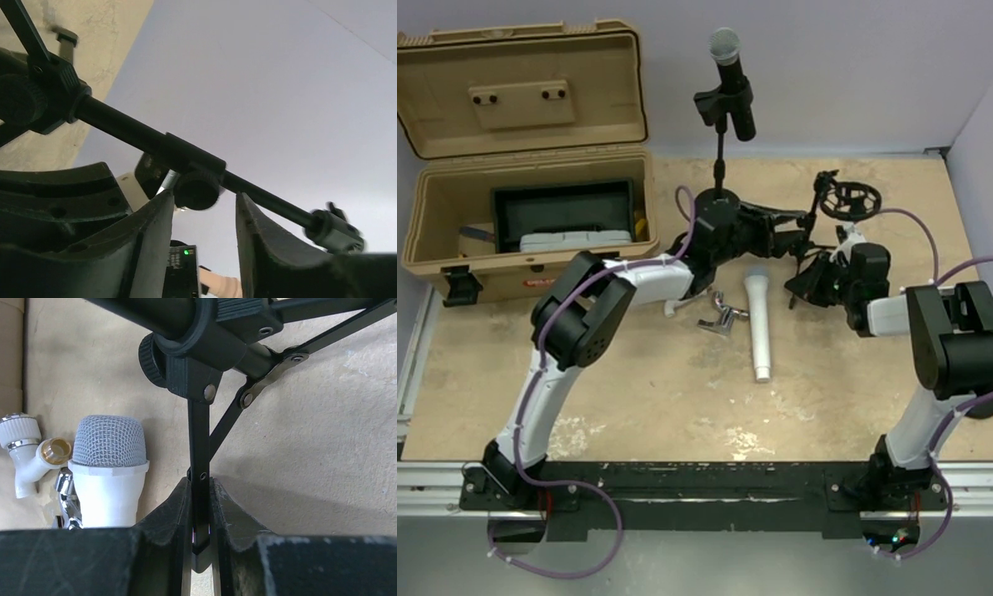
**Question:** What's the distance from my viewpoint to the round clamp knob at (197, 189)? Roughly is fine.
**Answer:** 14 cm or so.

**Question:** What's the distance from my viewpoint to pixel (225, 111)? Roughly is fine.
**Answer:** 56 cm or so.

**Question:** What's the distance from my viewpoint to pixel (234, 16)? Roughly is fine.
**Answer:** 53 cm or so.

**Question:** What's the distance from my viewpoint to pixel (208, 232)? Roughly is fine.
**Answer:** 61 cm or so.

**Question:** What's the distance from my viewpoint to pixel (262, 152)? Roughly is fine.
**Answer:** 59 cm or so.

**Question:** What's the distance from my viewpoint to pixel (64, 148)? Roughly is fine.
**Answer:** 43 cm or so.

